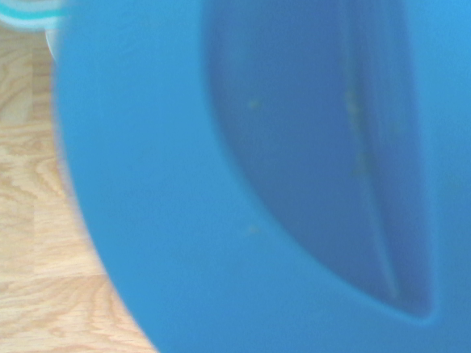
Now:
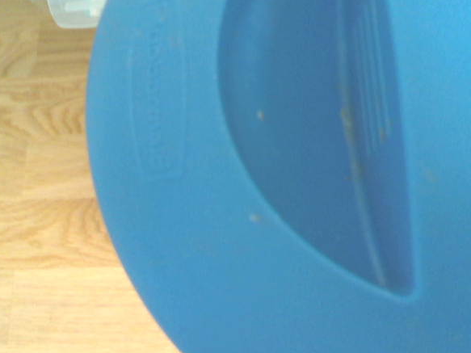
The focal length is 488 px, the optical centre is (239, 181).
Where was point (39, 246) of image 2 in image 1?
[62, 335]
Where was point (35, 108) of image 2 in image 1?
[38, 163]
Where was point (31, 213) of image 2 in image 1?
[47, 295]
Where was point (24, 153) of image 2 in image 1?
[31, 221]
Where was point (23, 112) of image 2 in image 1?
[25, 169]
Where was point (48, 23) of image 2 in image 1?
[43, 51]
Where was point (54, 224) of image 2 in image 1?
[76, 307]
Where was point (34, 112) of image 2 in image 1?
[38, 168]
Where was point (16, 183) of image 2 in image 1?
[26, 259]
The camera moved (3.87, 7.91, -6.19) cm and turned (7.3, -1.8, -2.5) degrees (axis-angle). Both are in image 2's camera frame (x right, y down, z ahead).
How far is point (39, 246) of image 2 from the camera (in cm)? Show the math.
Match in image 1: (62, 335)
Lens distortion: small
With the camera's turn undone = (62, 335) rotated by (-7.3, 1.8, 2.5) degrees = (63, 396)
Shift in y = 396 - 246 = 150 px
Pixels from centre = 396 - 181 = 215 px
Depth = (focal length × move down - pixels from centre × move ahead) / shift = (488 × 7.91 - 215 × (-6.19)) / 150 = (3860.08 - (-1330.85)) / 150 = 5190.93 / 150 = 34.6 cm
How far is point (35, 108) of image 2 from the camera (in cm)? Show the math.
Match in image 1: (38, 163)
Lens distortion: small
With the camera's turn undone = (38, 163) rotated by (-7.3, 1.8, 2.5) degrees = (55, 217)
Shift in y = 217 - 108 = 109 px
Pixels from centre = 217 - 181 = 36 px
Depth = (focal length × move down - pixels from centre × move ahead) / shift = (488 × 7.91 - 36 × (-6.19)) / 109 = (3860.08 - (-222.84)) / 109 = 4082.92 / 109 = 37.5 cm
